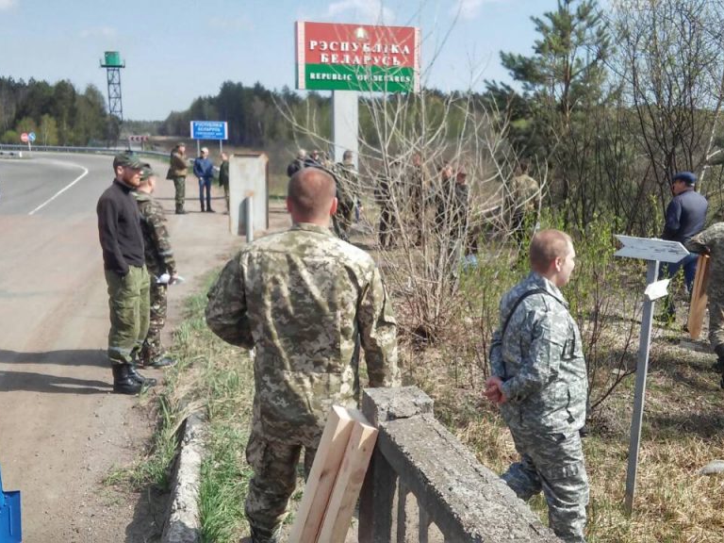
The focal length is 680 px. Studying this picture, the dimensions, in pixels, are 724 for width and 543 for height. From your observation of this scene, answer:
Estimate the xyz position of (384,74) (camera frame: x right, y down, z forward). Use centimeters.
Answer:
(21, -184, 635)

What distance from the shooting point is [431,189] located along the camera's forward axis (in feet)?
21.2

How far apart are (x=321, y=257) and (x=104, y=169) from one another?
37858mm

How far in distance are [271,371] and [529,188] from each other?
598 centimetres

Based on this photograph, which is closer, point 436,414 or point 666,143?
point 436,414

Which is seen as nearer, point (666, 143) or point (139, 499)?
point (139, 499)

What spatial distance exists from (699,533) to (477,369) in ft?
8.35

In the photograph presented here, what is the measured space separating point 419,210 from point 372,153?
3.24 feet

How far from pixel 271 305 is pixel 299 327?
14 centimetres

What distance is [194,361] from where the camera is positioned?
6169mm

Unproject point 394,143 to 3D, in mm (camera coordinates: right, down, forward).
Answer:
(320, -1252, 6679)

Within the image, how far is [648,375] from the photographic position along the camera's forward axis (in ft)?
20.3

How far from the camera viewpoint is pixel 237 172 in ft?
18.5

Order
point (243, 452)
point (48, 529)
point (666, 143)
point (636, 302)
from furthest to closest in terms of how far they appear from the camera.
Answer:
point (666, 143), point (636, 302), point (243, 452), point (48, 529)

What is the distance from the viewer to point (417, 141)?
20.5 feet

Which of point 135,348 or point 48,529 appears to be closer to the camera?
point 48,529

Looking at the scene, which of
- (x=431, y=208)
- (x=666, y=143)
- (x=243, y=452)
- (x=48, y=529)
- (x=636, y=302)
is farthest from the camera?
(x=666, y=143)

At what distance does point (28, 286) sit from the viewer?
9625mm

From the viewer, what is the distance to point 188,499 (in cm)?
374

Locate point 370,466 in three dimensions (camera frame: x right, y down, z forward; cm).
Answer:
(3, 70, 246)

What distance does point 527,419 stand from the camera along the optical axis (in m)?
3.11

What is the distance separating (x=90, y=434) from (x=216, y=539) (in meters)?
1.85

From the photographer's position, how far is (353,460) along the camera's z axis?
2304mm
